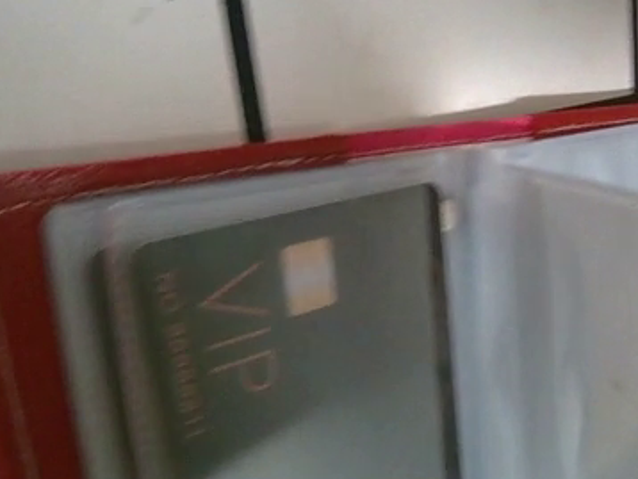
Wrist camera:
<question>What's the spatial distance between point 63,323 and point 27,244, in inches? Reply in plain English.</question>
<answer>They're about 0.4 inches apart.</answer>
<question>How far into the scene is the grey credit card at 291,373, counting from the camera, in inches? Reply in plain English. Don't guess: give 'None' if it isn't shown.</question>
<answer>I'd say 4.4 inches.</answer>
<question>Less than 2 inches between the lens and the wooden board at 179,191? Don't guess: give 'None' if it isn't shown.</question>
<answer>None</answer>
